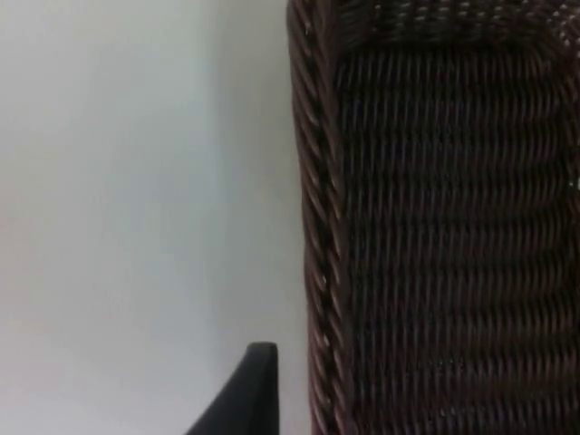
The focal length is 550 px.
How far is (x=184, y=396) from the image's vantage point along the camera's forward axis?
268mm

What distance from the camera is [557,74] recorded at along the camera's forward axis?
310mm

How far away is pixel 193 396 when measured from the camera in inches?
10.59

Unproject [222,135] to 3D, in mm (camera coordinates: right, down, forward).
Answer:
(-36, -47, 285)

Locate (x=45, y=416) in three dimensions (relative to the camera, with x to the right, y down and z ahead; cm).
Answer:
(-11.3, 8.6, 25.6)

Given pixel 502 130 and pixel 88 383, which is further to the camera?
pixel 502 130

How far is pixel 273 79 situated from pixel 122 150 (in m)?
0.09

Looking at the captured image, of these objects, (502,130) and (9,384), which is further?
(502,130)

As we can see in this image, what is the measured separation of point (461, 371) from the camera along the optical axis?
0.29 m

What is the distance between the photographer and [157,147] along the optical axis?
27.8cm

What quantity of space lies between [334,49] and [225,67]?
0.06 meters

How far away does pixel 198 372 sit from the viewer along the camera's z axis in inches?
10.65

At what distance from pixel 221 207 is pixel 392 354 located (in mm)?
184

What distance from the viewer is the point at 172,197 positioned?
27.7cm

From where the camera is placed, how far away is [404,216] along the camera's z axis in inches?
11.35

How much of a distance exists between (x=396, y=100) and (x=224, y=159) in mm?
96

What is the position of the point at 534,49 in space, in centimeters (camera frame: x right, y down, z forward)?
(13.3, -9.8, 30.9)

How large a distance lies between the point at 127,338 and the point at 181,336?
25 millimetres

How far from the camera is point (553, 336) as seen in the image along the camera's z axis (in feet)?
0.97

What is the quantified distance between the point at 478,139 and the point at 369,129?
0.06 metres
